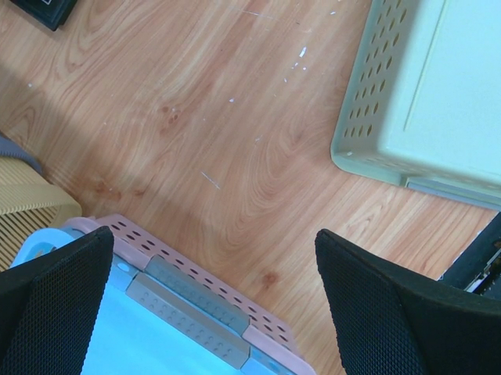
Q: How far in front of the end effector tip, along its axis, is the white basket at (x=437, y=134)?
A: 7.4cm.
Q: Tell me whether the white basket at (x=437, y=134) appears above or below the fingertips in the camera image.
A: Above.
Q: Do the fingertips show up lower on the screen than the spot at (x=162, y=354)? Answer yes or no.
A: No.
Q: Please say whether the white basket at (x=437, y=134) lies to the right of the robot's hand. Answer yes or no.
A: Yes.
